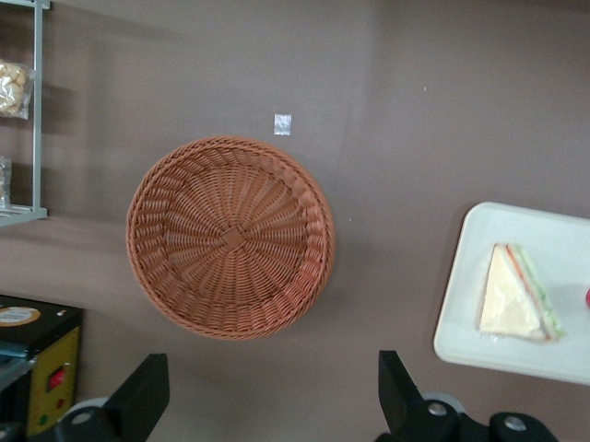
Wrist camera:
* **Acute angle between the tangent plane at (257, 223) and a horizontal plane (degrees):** 1 deg
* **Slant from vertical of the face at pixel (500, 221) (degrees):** 89 deg
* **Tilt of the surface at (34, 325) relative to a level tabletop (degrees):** 88 deg
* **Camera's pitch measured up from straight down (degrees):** 8 deg
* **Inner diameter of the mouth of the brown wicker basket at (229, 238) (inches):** 11 inches
